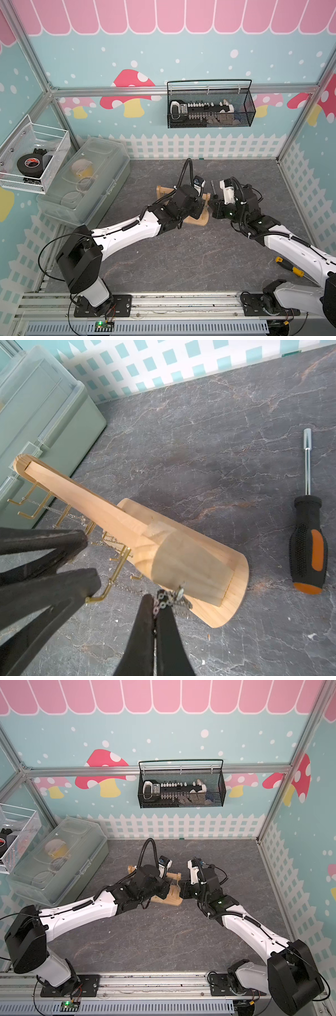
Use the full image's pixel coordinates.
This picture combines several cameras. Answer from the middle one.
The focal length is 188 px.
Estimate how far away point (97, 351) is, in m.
0.515
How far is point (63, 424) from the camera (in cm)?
44.8
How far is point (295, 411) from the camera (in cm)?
29.0
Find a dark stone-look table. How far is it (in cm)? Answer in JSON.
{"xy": [238, 427], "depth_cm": 32.8}
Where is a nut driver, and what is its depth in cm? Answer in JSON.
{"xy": [307, 526], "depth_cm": 20.2}
